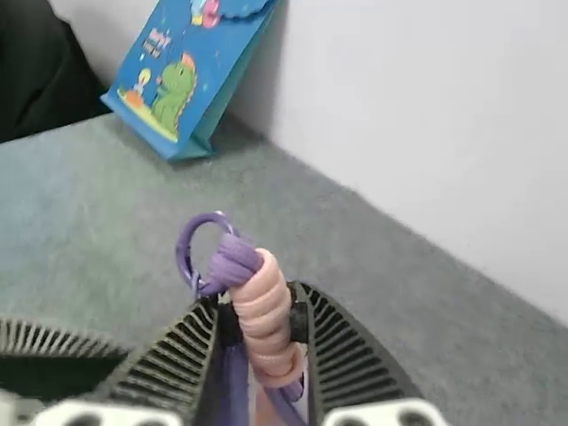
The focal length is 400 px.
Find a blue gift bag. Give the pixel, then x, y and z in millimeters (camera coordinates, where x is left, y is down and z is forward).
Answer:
(191, 72), at (140, -194, 552)

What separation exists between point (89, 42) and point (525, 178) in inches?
38.83

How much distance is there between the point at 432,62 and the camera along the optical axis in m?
0.429

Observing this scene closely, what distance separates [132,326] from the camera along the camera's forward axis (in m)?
0.370

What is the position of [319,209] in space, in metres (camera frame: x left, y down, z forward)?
(-0.036, -0.006, 0.533)

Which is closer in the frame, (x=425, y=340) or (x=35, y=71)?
(x=425, y=340)

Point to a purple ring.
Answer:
[196,245]

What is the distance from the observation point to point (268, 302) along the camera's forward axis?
4.23 inches

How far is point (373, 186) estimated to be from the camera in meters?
0.544

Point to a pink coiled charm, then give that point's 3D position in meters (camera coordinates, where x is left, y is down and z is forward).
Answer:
(264, 311), at (0.008, 0.026, 0.107)

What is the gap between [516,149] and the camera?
0.407 metres

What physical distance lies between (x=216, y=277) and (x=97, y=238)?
39.0 cm

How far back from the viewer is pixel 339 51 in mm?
500

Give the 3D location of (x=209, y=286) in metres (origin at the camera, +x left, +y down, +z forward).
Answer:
(0.024, 0.021, 0.115)

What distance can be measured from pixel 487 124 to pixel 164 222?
1.227 ft

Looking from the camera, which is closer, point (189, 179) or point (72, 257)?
point (72, 257)

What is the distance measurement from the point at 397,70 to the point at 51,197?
17.21 inches

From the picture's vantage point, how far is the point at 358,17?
1.530 ft

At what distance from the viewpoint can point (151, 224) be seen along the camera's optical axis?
47.2 cm

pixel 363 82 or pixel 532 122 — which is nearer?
pixel 532 122
